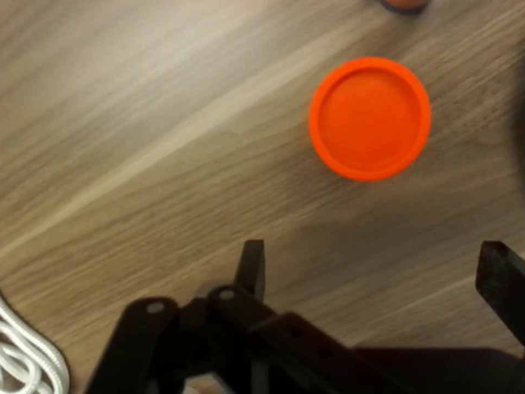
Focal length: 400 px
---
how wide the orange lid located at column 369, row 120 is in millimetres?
50 millimetres
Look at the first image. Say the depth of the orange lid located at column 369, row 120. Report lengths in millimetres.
170 millimetres
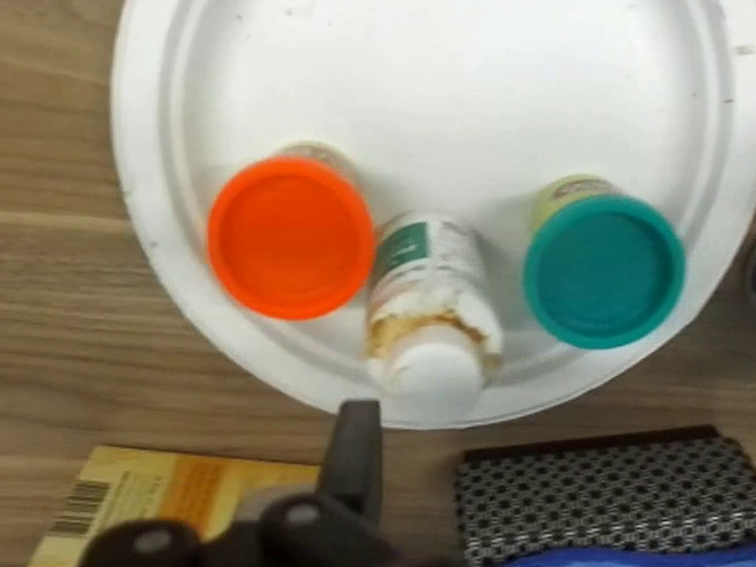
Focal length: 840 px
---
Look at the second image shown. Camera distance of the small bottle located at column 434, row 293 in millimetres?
241 millimetres
